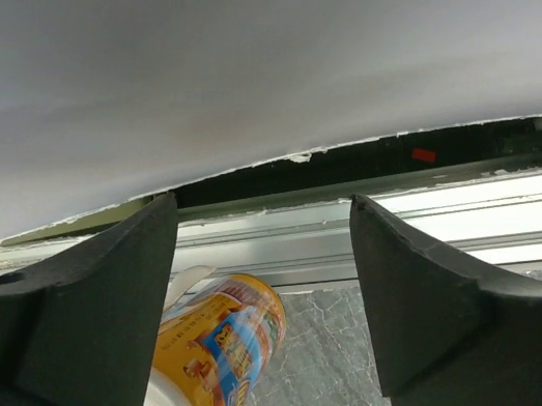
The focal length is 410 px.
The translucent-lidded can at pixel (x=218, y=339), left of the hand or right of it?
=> Hmm, left.
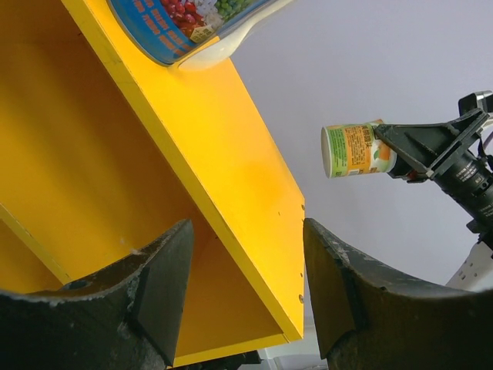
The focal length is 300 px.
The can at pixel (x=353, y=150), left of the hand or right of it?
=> Hmm, right.
